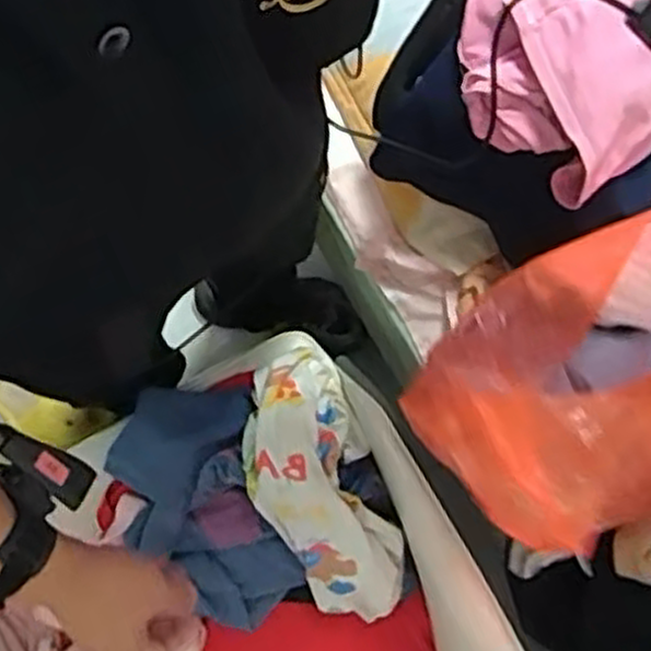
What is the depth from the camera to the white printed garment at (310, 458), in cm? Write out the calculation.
Edge pixels: (267, 341), (375, 622)
Actual size across the line of sight ≈ 30.8 cm
Apparent size = √((375 - 267)² + (622 - 341)²) = 301 px
Focal length ≈ 850 px
Depth = focal length · actual size / apparent size = 850 · 30.8 / 301 = 87.0 cm
